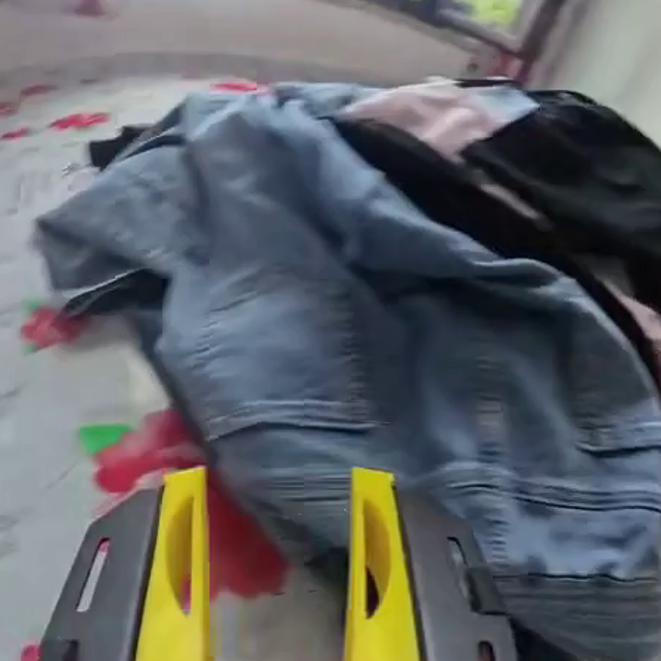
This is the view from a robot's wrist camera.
In camera coordinates, the point at (255, 633) has a depth of 241 millimetres.
Comparing how far the point at (245, 602) and the point at (73, 416) are from the camera, the farther is the point at (73, 416).
From the viewpoint, the point at (47, 140) is farther than the point at (104, 385) by approximately 395 millimetres.
In camera coordinates, the point at (590, 239) has a depth of 348 millimetres.
The vector from the point at (255, 633) to the point at (590, 239) has a length of 435 millimetres.
